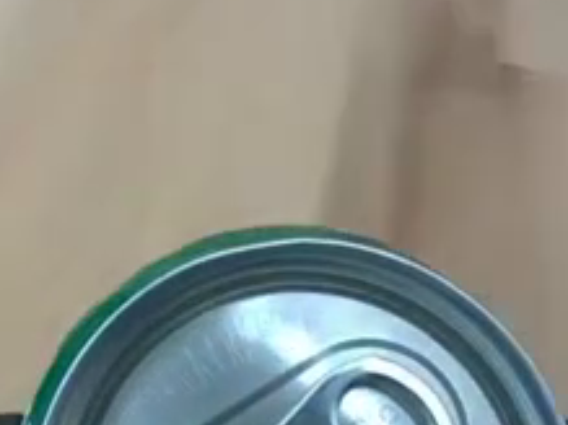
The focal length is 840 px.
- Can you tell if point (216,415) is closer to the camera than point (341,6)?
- yes
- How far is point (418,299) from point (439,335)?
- around 0.4 cm
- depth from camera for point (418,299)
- around 8.8 cm
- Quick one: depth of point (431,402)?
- around 8.5 cm
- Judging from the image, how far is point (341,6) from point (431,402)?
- around 41.2 cm
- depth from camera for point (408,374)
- around 8.6 cm
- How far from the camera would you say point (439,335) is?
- around 8.8 cm
